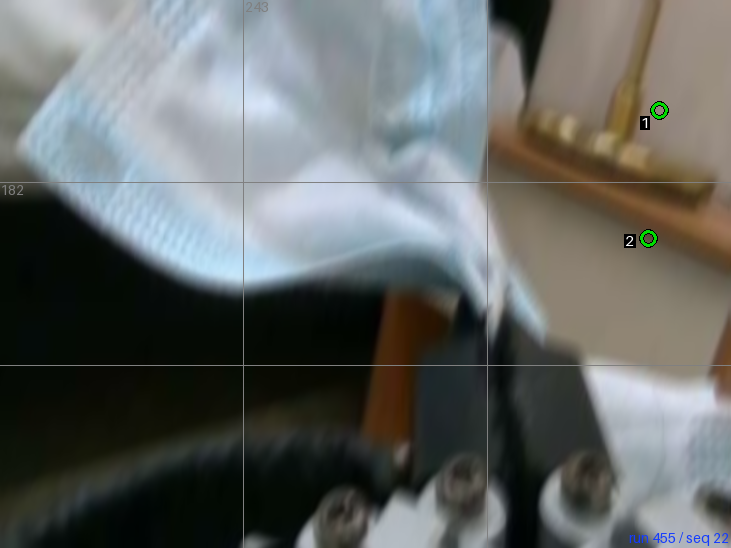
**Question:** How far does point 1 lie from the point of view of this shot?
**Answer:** 900mm

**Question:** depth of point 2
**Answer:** 522mm

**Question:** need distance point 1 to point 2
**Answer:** 460mm

